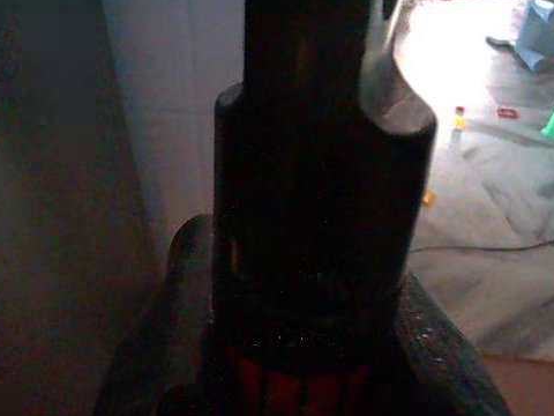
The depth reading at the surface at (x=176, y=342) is 6.0 cm.
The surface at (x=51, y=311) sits 47.3 cm from the camera.
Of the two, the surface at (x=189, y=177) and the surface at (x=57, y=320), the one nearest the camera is the surface at (x=57, y=320).
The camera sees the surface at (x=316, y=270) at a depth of 5.7 cm.
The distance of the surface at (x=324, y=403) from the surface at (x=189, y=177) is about 72.8 cm.
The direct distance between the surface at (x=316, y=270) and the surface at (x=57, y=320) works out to 50.3 cm.
